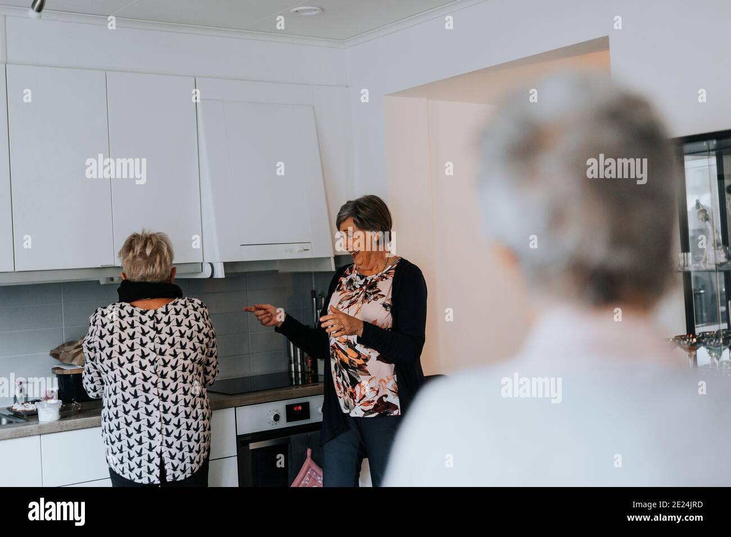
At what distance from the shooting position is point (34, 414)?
2604 mm

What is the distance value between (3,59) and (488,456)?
218 centimetres

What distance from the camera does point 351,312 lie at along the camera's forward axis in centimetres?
240

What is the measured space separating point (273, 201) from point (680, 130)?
1667mm

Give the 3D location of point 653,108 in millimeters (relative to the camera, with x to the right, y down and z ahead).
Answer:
(893, -498, 2182)

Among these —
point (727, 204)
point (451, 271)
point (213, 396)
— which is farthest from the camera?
point (451, 271)

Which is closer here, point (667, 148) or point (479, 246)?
point (667, 148)

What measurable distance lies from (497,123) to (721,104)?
1.58 meters

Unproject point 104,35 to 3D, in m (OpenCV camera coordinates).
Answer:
(-1.02, -0.91, 2.75)

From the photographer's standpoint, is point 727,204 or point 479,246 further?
point 479,246

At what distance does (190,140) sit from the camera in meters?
2.93

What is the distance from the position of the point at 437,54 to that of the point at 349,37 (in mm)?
531

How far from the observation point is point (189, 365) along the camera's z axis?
2.28 m

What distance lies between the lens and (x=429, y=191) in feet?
10.7

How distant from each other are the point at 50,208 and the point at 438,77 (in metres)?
1.60

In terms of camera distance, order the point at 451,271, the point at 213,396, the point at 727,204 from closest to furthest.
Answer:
the point at 727,204
the point at 213,396
the point at 451,271

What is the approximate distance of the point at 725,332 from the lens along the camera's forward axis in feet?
6.45

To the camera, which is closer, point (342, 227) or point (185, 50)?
point (342, 227)

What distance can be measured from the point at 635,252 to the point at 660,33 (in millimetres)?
671

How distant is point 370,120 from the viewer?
3.22 m

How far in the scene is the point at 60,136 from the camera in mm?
2619

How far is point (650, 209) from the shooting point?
2.18 m

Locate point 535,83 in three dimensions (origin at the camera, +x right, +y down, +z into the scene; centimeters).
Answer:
(71, -77, 292)
